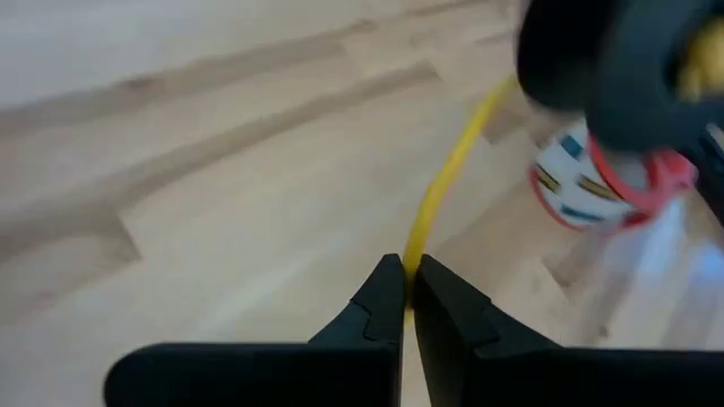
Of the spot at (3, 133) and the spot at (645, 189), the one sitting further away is the spot at (645, 189).
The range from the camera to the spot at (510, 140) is 311 millimeters.
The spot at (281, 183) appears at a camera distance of 207 millimeters.
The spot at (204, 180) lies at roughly 189 millimeters from the camera.
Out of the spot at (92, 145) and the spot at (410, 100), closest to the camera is the spot at (92, 145).
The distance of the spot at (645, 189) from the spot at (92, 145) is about 364 millimeters.
